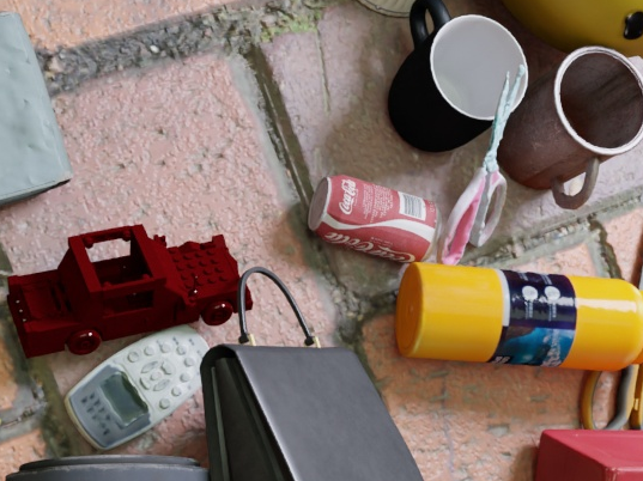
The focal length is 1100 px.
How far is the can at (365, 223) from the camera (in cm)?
87.3
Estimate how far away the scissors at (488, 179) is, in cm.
86.4
